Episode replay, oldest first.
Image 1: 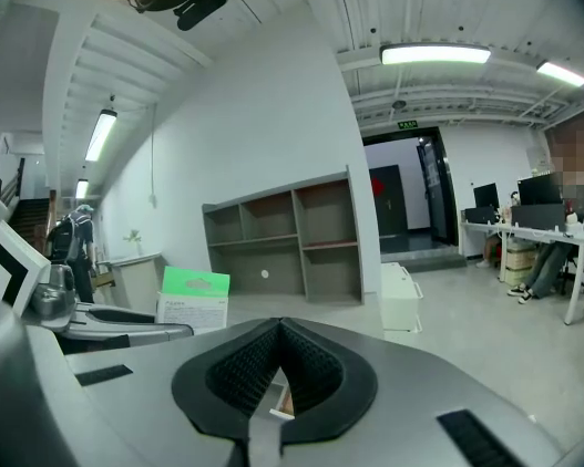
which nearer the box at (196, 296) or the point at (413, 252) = the box at (196, 296)
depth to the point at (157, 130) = 130 centimetres
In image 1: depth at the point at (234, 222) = 101 centimetres
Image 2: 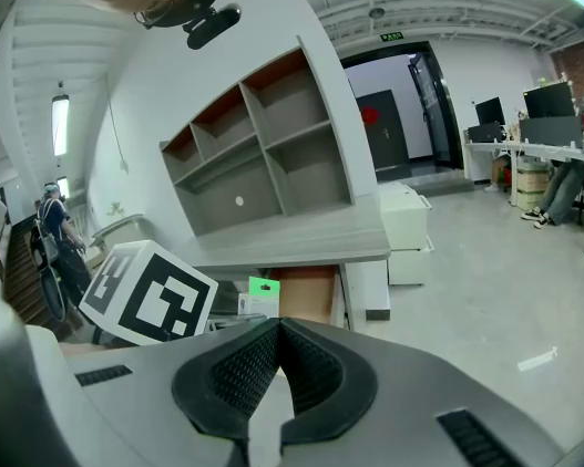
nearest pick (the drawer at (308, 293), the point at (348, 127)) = the drawer at (308, 293)
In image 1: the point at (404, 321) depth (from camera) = 93 centimetres
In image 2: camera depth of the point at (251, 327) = 9 centimetres
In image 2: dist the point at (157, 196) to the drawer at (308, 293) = 135 centimetres
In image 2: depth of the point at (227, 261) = 40 centimetres
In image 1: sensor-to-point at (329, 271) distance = 83 centimetres
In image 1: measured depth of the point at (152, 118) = 135 centimetres
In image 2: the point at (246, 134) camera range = 66 centimetres
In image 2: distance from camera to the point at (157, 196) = 106 centimetres
